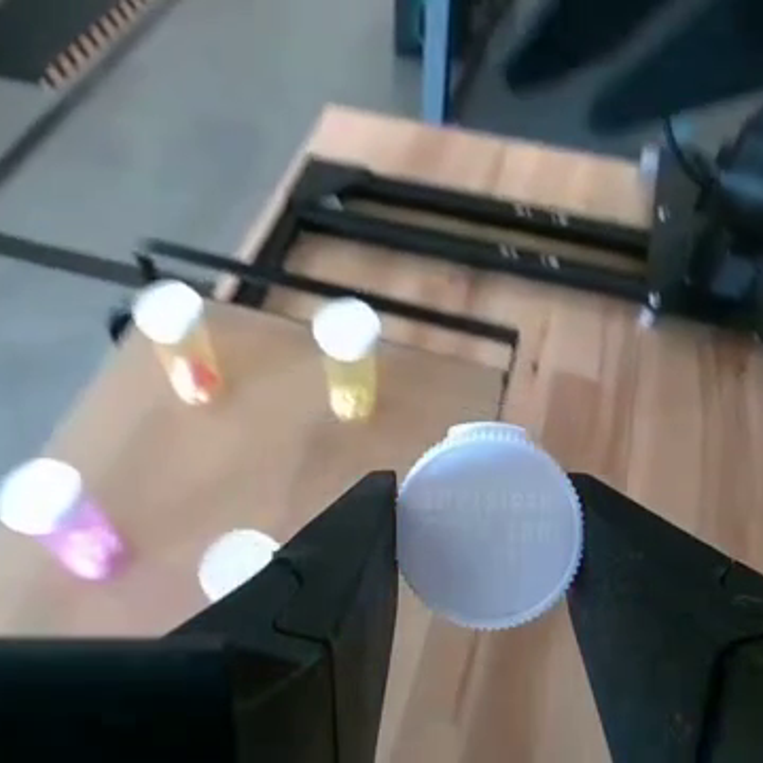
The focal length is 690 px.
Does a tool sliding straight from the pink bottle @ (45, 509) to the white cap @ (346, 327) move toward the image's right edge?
yes
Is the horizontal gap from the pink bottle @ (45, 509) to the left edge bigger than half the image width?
no
